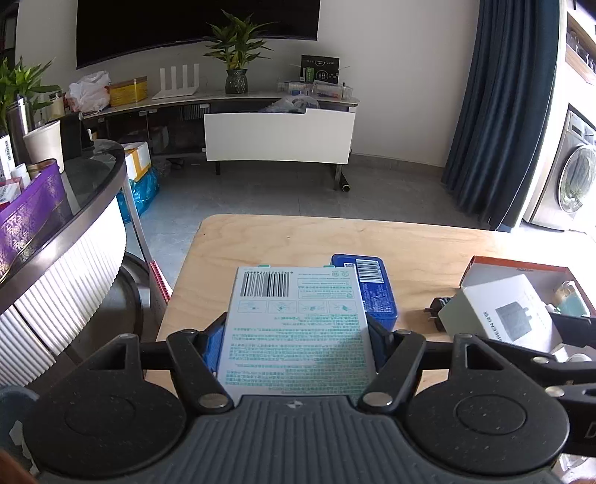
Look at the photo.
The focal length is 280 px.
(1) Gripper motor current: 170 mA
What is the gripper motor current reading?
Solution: 170 mA
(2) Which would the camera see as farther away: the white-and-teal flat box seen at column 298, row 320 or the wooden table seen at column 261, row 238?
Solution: wooden table
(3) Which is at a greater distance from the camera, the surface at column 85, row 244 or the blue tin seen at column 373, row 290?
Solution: surface at column 85, row 244
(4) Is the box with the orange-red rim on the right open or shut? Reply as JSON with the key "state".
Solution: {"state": "open"}
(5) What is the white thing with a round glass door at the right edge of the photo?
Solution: A washing machine
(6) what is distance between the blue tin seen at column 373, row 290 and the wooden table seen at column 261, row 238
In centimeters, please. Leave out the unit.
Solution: 16.9
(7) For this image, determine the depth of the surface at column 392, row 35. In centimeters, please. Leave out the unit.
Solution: 103.3
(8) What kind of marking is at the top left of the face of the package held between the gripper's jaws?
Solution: A black barcode
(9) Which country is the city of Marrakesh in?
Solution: Marrakesh is in Morocco.
